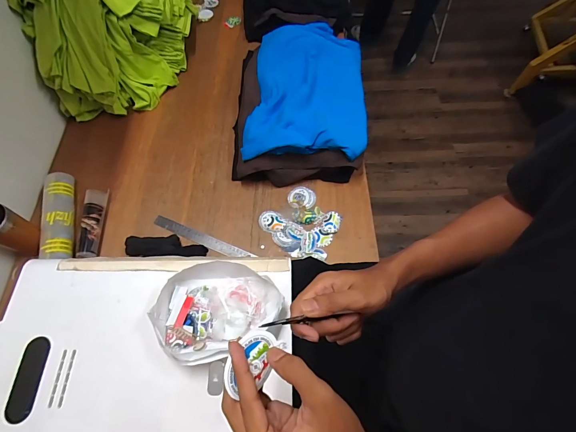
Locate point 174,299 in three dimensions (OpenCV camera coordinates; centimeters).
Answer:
(-19.8, 14.5, 54.9)

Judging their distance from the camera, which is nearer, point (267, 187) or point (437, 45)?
point (267, 187)

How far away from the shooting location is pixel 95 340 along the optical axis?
0.524 meters

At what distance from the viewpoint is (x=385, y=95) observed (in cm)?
211.0

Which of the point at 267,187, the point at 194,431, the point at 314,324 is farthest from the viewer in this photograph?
the point at 267,187

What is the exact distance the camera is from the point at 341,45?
1.017 m

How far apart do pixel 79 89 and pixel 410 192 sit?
60.69 inches

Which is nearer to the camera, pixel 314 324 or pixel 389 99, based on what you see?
pixel 314 324

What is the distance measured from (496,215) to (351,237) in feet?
1.300

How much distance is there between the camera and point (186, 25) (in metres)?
1.048

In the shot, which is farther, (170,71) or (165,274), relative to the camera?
(170,71)

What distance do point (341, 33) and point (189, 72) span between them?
0.541 metres

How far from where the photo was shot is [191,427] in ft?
1.548

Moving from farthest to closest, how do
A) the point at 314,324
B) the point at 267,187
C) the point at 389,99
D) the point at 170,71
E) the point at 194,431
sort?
the point at 389,99 → the point at 170,71 → the point at 267,187 → the point at 194,431 → the point at 314,324

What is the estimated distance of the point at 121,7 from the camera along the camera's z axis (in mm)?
815

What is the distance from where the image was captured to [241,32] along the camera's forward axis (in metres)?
1.128

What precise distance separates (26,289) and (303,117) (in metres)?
0.698

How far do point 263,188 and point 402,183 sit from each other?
3.812 feet

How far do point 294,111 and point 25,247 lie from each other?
73.5 centimetres

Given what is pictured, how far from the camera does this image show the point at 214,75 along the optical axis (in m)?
1.045

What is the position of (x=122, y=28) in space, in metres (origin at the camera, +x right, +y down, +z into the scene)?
(-0.447, -0.506, 0.850)

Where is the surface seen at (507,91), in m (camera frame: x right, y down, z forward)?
(1.414, -0.805, 2.035)

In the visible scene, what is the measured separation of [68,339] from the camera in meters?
0.526
